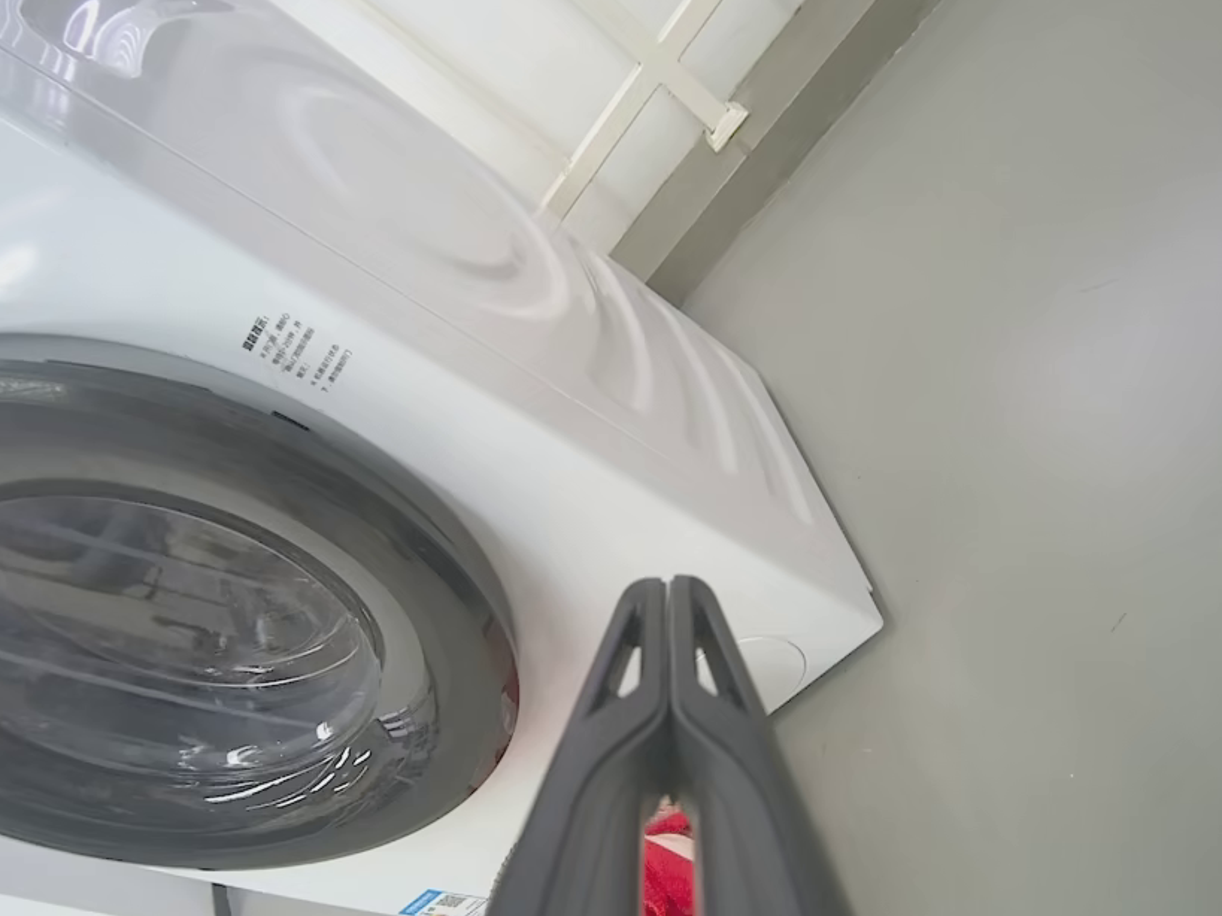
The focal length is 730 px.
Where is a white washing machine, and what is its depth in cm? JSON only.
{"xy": [223, 449], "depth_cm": 37.5}
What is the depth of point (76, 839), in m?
0.596
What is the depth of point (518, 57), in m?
1.171
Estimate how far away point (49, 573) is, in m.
0.482
